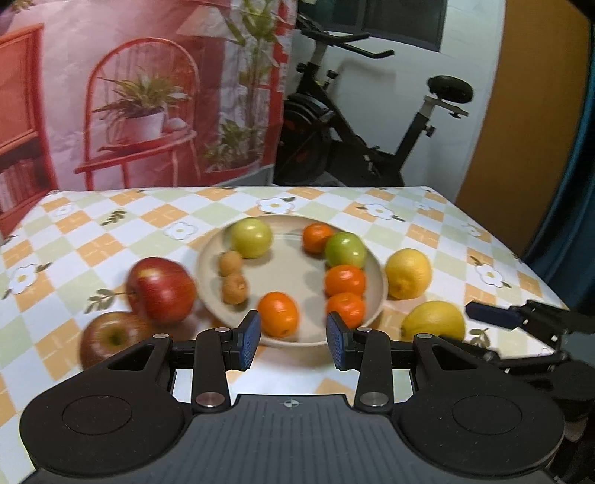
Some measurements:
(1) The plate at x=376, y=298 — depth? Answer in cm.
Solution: About 26.8 centimeters from the camera.
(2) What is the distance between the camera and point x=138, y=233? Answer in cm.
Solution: 33.9 centimeters from the camera.
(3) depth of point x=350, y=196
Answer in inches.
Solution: Roughly 20.2 inches from the viewpoint.
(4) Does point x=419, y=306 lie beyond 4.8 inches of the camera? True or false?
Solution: true
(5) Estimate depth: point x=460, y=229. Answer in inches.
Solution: The depth is 18.3 inches.
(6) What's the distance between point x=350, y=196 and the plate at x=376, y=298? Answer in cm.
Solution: I get 28.9 centimeters.
